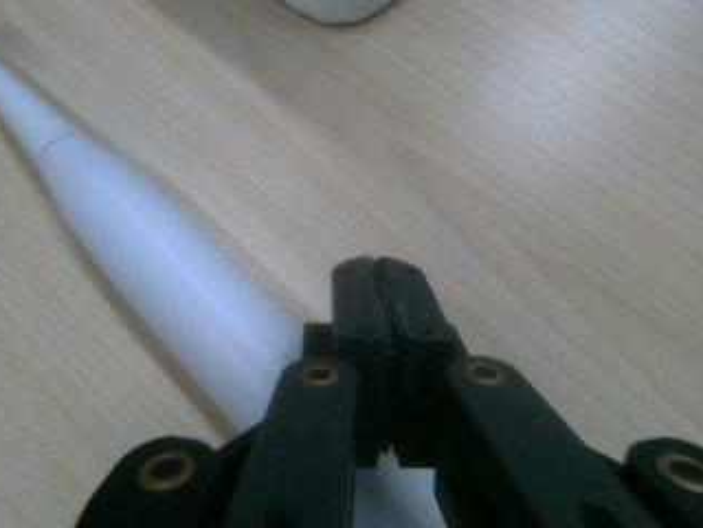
Of the pair the handle near (161, 273) and the spot at (258, 392), the one farther out is the handle near (161, 273).
Along the camera's viewing axis, the spot at (444, 221) is 15.2 cm out.
The front-to-back separation from the spot at (62, 203) back to the spot at (550, 84) is 5.0 cm.
Given the spot at (275, 152) and the spot at (115, 289), the farther one from the lens is the spot at (275, 152).
The 3D distance between the spot at (444, 221) and the handle near (161, 273) comes to 8.6 cm.
In this image, the depth of the spot at (31, 166) is roughly 14.0 cm.
